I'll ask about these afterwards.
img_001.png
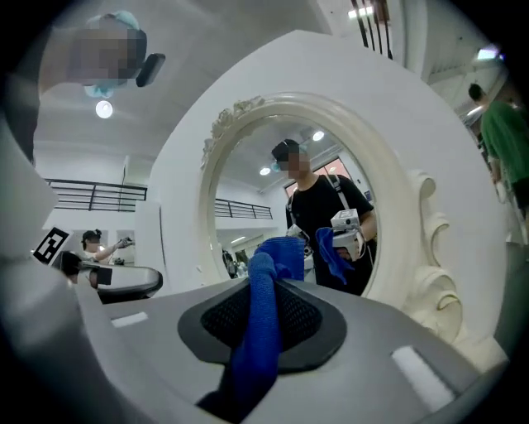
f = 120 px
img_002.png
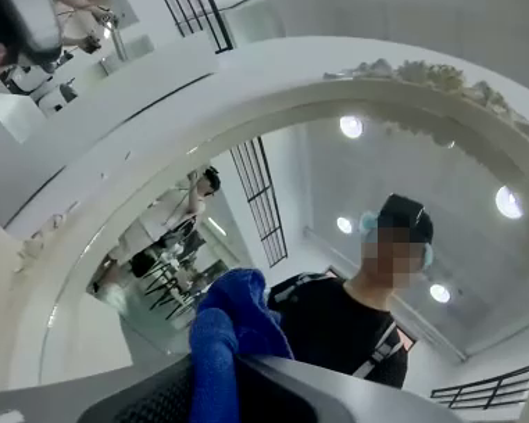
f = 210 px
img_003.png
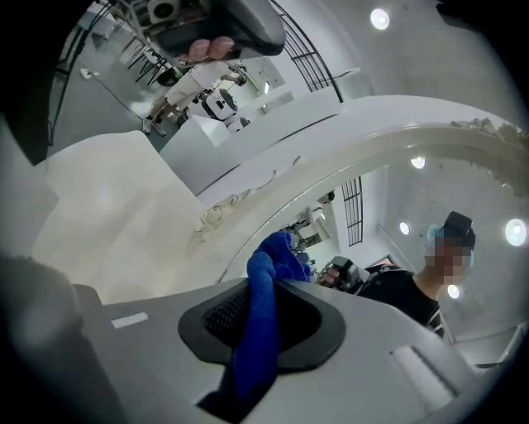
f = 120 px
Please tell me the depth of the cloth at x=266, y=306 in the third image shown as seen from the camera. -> 7.9cm
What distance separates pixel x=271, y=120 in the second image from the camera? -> 35.4cm
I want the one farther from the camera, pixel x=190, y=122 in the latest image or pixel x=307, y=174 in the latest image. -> Pixel x=190, y=122 in the latest image
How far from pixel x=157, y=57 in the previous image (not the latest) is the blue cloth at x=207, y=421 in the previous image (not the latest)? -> 131.8cm
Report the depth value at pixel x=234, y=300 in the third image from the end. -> 7.3cm
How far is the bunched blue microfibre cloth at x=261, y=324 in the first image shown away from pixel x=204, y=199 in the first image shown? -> 42.3cm
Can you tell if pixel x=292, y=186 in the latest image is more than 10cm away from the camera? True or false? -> True
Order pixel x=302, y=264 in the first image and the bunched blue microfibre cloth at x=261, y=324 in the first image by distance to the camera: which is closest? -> The bunched blue microfibre cloth at x=261, y=324 in the first image
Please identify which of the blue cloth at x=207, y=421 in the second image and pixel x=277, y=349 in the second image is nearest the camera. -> The blue cloth at x=207, y=421 in the second image
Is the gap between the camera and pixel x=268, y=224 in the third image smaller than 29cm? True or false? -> True
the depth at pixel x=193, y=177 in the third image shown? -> 114.2cm
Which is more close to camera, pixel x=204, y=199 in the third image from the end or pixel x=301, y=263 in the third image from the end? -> Pixel x=301, y=263 in the third image from the end
